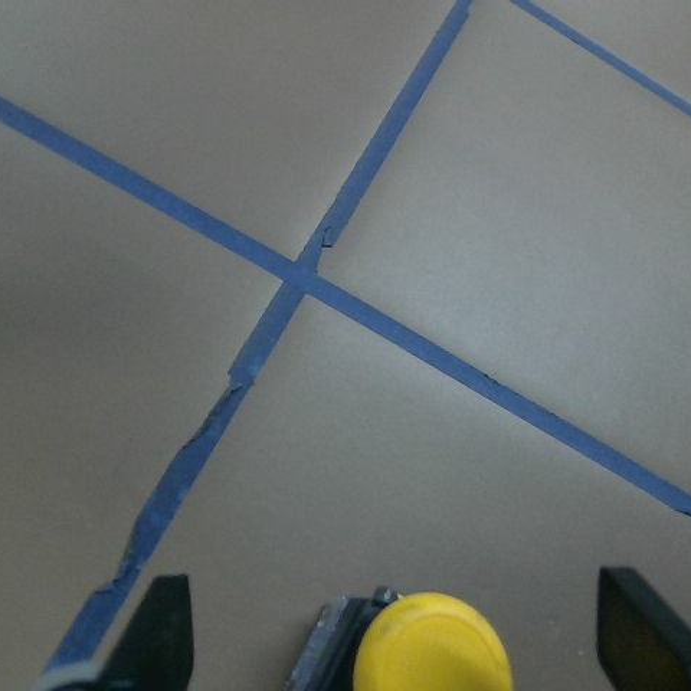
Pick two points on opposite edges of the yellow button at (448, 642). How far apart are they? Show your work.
True size ≈ 3.3 cm
Opposite edges: (362, 642), (500, 642)
Apparent size = 500 − 362 = 138 px
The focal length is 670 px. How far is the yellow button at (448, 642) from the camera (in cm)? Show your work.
Distance = focal length × true size / apparent size = 670 × 3.3 / 138 = 16.0 cm
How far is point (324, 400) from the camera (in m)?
0.253
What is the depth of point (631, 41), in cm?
40.3
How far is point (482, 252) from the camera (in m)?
0.304
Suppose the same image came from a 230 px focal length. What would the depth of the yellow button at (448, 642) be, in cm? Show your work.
Distance = focal length × true size / apparent size = 230 × 3.3 / 138 = 5.5 cm
